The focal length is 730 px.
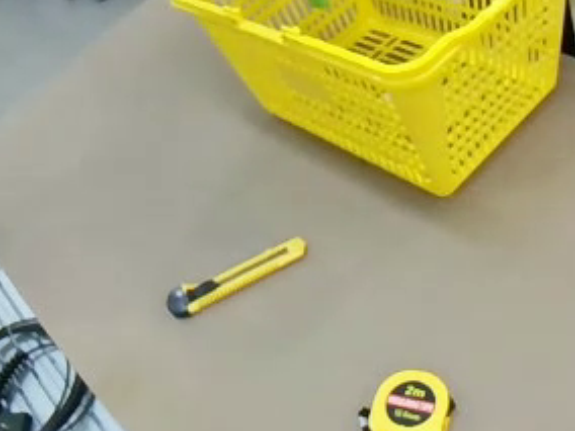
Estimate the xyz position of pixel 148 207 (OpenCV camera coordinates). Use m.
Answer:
(-0.157, -0.010, 0.821)

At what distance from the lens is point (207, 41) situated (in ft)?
3.327

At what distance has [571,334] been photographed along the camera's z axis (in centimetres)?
54.4

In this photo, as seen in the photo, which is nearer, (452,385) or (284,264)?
(452,385)

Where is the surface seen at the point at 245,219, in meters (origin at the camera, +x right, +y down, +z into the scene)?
(-0.043, 0.004, 0.754)

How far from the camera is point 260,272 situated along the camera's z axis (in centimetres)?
68.9

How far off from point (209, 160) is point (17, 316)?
0.396 m

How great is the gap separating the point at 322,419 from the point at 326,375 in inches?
1.63

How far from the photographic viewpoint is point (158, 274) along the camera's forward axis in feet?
2.450

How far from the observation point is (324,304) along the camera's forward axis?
2.130 ft

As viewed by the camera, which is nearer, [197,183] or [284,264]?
[284,264]

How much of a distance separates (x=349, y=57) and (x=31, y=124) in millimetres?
655

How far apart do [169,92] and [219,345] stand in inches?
16.68

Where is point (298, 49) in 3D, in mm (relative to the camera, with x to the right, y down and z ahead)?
(8, -138, 599)

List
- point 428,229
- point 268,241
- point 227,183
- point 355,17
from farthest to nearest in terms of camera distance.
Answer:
1. point 355,17
2. point 227,183
3. point 268,241
4. point 428,229

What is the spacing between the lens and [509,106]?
2.150ft

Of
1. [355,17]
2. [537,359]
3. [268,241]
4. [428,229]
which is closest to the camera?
[537,359]

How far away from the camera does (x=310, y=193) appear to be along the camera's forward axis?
2.451 ft

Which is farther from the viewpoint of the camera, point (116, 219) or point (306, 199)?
point (116, 219)

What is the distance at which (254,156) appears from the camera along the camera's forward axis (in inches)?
32.08

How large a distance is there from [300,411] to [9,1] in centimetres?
405.0

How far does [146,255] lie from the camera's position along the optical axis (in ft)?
2.529

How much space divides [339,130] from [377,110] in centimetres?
11.5
